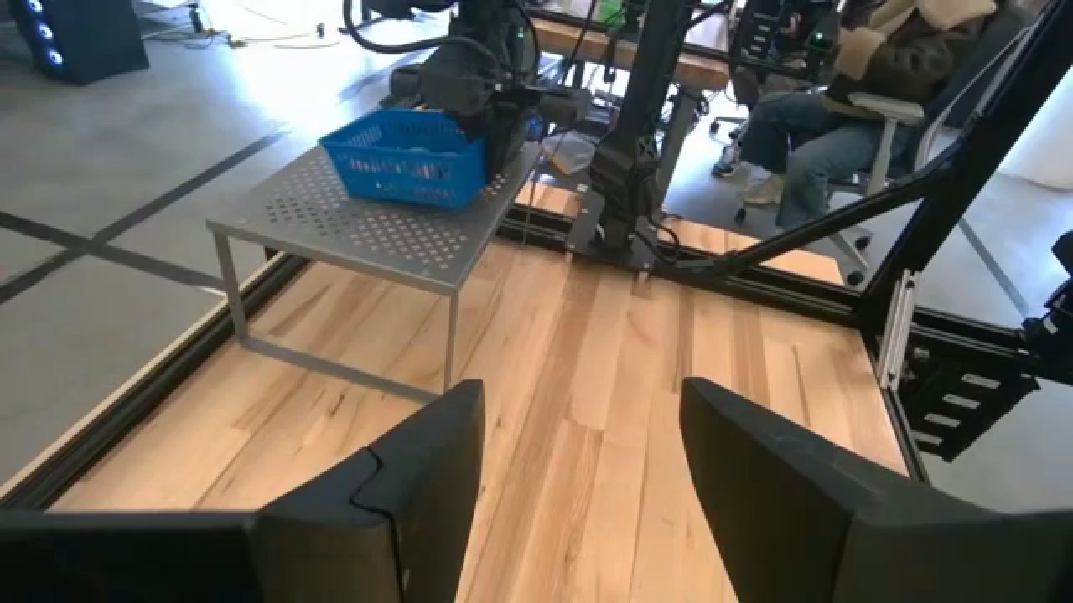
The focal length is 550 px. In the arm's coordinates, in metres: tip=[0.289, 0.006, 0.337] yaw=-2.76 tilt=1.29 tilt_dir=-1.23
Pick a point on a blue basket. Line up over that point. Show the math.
Blue basket: pixel (403, 154)
Where the gripper would land: below the picture
Gap right in the picture ≈ -0.119 m
Gap up in the picture ≈ 0.395 m
Picture right, in the arm's axes = (cos(yaw), sin(yaw)) = (cos(-2.76), sin(-2.76)) = (-0.928, -0.372)
Picture up, in the arm's axes = (-sin(yaw), cos(yaw)) = (0.372, -0.928)
Move = gap right × picture right + gap up × picture up = -0.119 × (-0.928, -0.372) + 0.395 × (0.372, -0.928) = (0.257, -0.322) m
New position = tip + move = (0.289, 0.006) + (0.257, -0.322) = (0.546, -0.316) m
Length of the move = √(0.257² + (-0.322)²) = 0.412 m
Lined up to begin with (within 0.02 m)? 0.412 ≥ 0.02, so no
